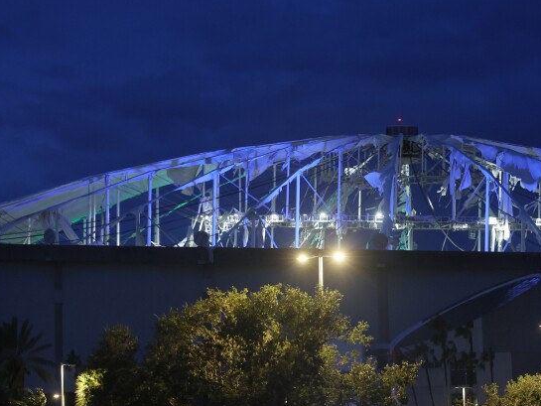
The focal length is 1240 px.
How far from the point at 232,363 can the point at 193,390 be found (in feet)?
7.06

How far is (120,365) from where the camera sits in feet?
177

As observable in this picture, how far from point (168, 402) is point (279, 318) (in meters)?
5.61

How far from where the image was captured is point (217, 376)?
48.8 meters

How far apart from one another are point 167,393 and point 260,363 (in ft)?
13.4

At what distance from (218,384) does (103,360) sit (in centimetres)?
1219

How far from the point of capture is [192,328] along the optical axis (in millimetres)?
50073

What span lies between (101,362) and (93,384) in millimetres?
7507

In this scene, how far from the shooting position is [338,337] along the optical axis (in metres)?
52.1

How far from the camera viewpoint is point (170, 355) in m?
49.7

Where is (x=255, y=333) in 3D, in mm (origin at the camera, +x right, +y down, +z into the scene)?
(-591, 5153, 49040)

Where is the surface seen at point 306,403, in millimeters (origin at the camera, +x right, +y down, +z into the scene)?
(1411, 7933, 48837)

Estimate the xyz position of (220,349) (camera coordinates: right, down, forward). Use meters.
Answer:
(-1.96, 5.80, 48.83)

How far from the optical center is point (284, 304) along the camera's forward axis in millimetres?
50579

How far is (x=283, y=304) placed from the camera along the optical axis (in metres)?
50.6

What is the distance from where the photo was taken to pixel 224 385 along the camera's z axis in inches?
1906

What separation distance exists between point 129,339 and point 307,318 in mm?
16874

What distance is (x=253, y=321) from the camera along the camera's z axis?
162 feet
